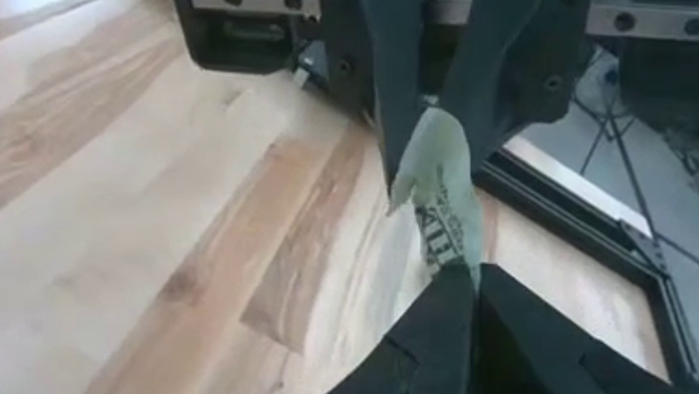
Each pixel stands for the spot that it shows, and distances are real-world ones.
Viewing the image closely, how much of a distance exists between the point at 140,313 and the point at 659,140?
460.5 cm

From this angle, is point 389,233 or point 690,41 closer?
point 690,41

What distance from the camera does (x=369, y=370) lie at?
6.8cm

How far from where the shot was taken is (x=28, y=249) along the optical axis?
0.31 meters

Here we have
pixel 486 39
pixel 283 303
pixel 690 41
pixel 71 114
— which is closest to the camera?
pixel 486 39

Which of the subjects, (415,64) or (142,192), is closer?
(415,64)

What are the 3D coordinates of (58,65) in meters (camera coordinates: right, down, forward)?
(-0.189, -0.086, 0.413)

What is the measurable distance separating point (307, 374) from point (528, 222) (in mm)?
326

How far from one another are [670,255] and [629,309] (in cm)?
274.5

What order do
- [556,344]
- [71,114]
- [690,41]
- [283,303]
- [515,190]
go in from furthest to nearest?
1. [515,190]
2. [71,114]
3. [283,303]
4. [690,41]
5. [556,344]

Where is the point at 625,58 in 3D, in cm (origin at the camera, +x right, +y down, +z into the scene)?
(8.9, -4.5, 18.6)

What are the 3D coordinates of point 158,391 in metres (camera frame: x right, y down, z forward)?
(-0.086, 0.089, 0.289)

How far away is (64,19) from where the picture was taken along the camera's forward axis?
1.470ft

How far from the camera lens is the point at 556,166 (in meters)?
0.69

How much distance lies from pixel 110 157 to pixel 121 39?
0.13 metres

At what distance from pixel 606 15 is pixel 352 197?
1.033ft

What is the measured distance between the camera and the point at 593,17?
16.8 centimetres

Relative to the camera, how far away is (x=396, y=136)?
13.5 centimetres

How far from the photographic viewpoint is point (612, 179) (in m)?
3.27

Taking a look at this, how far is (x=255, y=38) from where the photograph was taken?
215 millimetres

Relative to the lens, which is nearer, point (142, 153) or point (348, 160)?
point (142, 153)

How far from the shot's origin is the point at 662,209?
3.31 meters

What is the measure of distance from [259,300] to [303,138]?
0.572 feet
